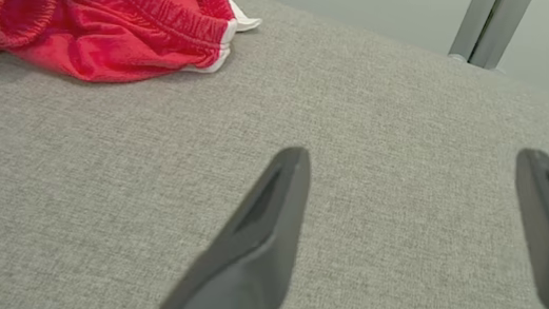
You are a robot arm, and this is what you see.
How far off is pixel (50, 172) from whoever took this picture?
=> Approx. 247 millimeters
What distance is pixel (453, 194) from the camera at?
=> Approx. 273 millimeters
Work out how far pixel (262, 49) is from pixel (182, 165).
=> Approx. 127 millimeters
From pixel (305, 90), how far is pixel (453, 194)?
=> Approx. 114 millimeters
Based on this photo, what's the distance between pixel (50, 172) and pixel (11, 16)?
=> Approx. 88 millimeters
